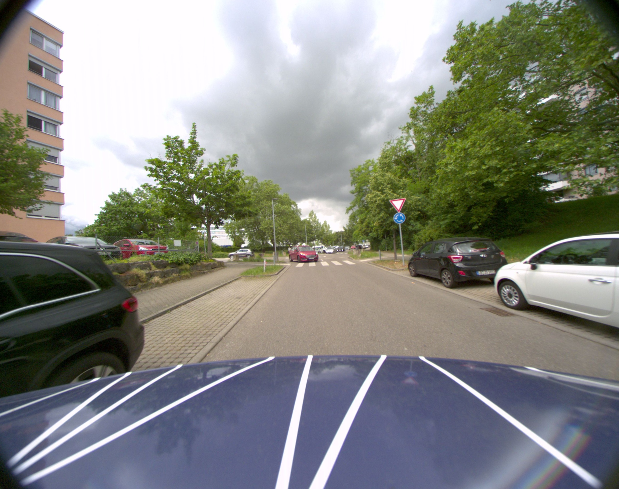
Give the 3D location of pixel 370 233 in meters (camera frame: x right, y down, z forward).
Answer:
(8.67, -1.90, 31.40)

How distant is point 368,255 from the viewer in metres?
21.1

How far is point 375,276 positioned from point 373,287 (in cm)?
278

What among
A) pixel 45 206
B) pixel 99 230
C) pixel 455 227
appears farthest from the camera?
pixel 99 230

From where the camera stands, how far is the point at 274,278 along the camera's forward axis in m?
11.2

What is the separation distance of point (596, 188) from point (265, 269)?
43.6ft

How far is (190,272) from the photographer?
11460 mm

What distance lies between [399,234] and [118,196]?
60.7m

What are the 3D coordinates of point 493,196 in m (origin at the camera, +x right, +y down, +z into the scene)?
(10.12, -2.76, 12.01)

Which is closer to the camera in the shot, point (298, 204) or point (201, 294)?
point (201, 294)

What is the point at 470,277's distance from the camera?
612 cm

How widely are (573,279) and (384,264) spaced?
10779mm

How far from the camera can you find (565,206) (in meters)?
16.3

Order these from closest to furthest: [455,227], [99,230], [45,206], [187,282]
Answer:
[45,206] → [187,282] → [455,227] → [99,230]

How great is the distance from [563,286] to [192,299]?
8.63 metres

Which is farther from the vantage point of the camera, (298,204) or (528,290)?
(298,204)

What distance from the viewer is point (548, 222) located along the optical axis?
588 inches

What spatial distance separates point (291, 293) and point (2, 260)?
819cm

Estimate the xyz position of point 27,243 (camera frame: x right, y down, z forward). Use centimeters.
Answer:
(-940, -10, 721)

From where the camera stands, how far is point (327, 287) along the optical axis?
8.47 metres

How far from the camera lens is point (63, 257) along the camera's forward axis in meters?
7.65

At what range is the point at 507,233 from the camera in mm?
14105
